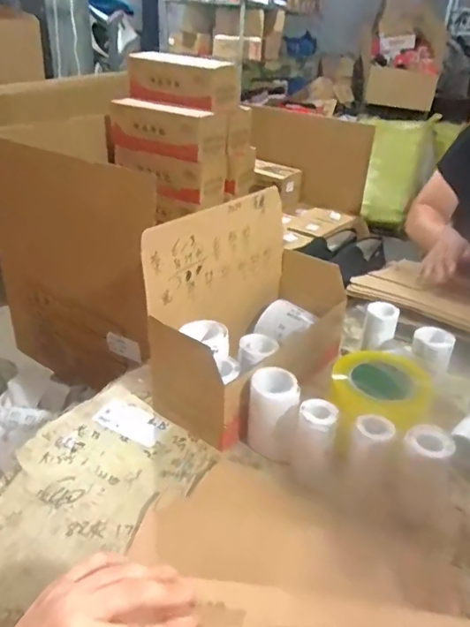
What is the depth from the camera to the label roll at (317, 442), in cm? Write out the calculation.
Edges: (321, 399), (307, 485)
Physical size across the view ≈ 10.2 cm
Size in pixels = √((321 − 307)² + (485 − 399)²) = 87 px
Focal length ≈ 500 px
Distance = focal length × physical size / size in pixels = 500 × 10.2 / 87 = 58.6 cm
